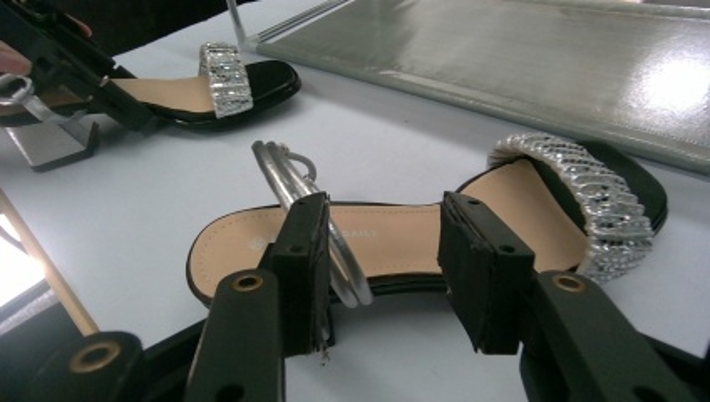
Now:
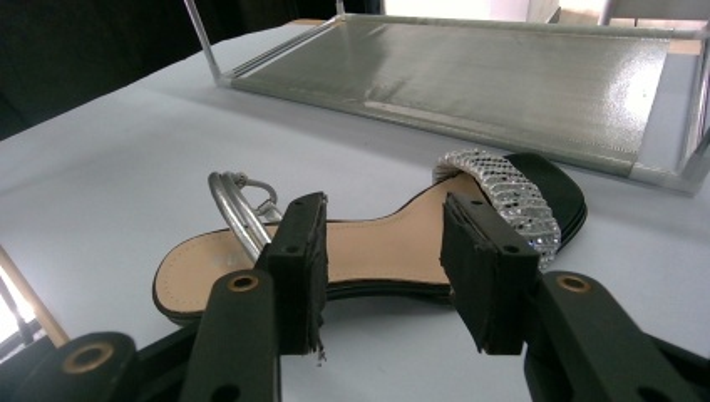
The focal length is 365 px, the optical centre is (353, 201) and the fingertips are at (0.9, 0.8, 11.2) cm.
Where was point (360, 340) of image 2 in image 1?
[406, 336]
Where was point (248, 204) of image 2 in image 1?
[300, 177]
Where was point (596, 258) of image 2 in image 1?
[679, 266]
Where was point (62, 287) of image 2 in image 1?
[81, 257]
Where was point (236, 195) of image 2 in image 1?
[288, 167]
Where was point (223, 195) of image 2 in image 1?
[273, 167]
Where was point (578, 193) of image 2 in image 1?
[660, 190]
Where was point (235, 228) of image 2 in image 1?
[285, 204]
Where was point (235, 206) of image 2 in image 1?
[285, 180]
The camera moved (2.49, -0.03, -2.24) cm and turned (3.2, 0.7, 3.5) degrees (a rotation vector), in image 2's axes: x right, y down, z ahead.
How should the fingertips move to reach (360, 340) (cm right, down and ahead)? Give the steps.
Match in image 1: (406, 336)
Lens distortion: small
Without the rotation = (406, 336) rotated by (-3.2, -0.7, -3.5) degrees = (412, 356)
Parallax in x = 412 - 360 = 52 px
Pixels from centre = 412 - 353 = 59 px
Depth = (focal length × move right - pixels from centre × move ahead) / parallax = (365 × 2.49 - 59 × (-2.24)) / 52 = (908.85 - (-132.16)) / 52 = 1041.01 / 52 = 20.0 cm
Right of the camera = (x - centre x) × depth / focal length = (360 - 353) × 20.0 / 365 = 0.4 cm
Down from the camera = (y - centre y) × depth / focal length = (340 - 201) × 20.0 / 365 = 7.6 cm
From the fingertips = (right, down, depth) - fingertips = (0.4, 7.6, 20.0) - (0.9, 0.8, 11.2) = (-0.5, 6.8, 8.8) cm
Between the fingers? no
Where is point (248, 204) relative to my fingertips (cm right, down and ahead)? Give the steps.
Match in image 1: (300, 177)
Lens distortion: small
Without the rotation = (300, 177) rotated by (-3.2, -0.7, -3.5) degrees = (295, 201)
Parallax in x = 295 - 248 = 47 px
Pixels from centre = 295 - 353 = -58 px
Depth = (focal length × move right - pixels from centre × move ahead) / parallax = (365 × 2.49 - (-58) × (-2.24)) / 47 = (908.85 - 129.92) / 47 = 778.93 / 47 = 16.6 cm
Right of the camera = (x - centre x) × depth / focal length = (248 - 353) × 16.6 / 365 = -4.8 cm
Down from the camera = (y - centre y) × depth / focal length = (204 - 201) × 16.6 / 365 = 0.1 cm
From the fingertips = (right, down, depth) - fingertips = (-4.8, 0.1, 16.6) - (0.9, 0.8, 11.2) = (-5.7, -0.7, 5.4) cm
Between the fingers? no
